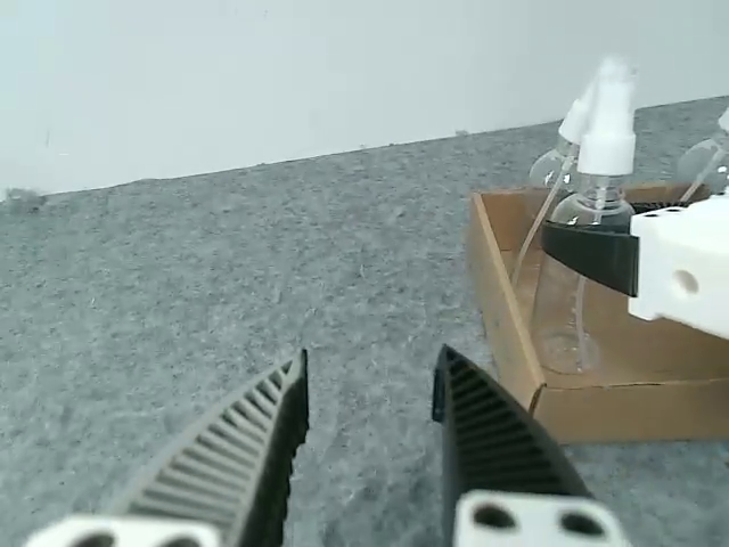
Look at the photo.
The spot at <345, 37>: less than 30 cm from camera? No.
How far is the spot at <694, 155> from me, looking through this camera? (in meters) 0.303 m.
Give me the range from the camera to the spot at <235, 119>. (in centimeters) 45.5 cm.
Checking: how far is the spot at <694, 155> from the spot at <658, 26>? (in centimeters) 26.3 cm.
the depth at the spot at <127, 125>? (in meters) 0.438 m.
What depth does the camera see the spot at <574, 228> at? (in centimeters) 22.6 cm.
